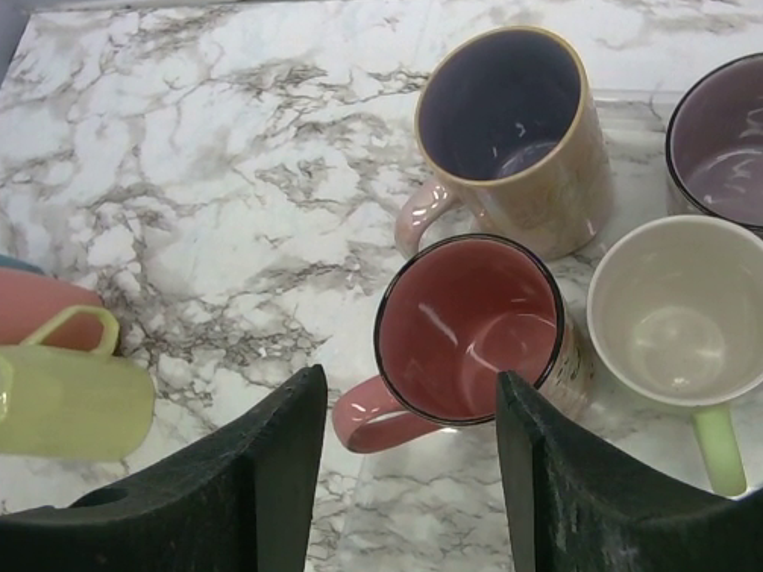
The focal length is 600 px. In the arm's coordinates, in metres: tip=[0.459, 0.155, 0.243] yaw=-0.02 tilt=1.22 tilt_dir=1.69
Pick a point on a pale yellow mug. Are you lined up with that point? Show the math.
Pale yellow mug: pixel (29, 399)
Going straight down, the gripper lands at: (558, 453)
Error right in the image ≈ -0.321 m
Error up in the image ≈ 0.039 m
Image right, in the arm's axes = (cos(yaw), sin(yaw)) = (cos(-0.02), sin(-0.02)) = (1.000, -0.020)
Image up, in the arm's axes = (-sin(yaw), cos(yaw)) = (0.020, 1.000)
Move = error right × image right + error up × image up = -0.321 × (1.000, -0.020) + 0.039 × (0.020, 1.000) = (-0.320, 0.045) m
New position = tip + move = (0.459, 0.155) + (-0.320, 0.045) = (0.139, 0.200) m
Length of the move = √((-0.320)² + 0.045²) = 0.323 m
Lined up (within 0.02 m)? 0.323 ≥ 0.02, so no
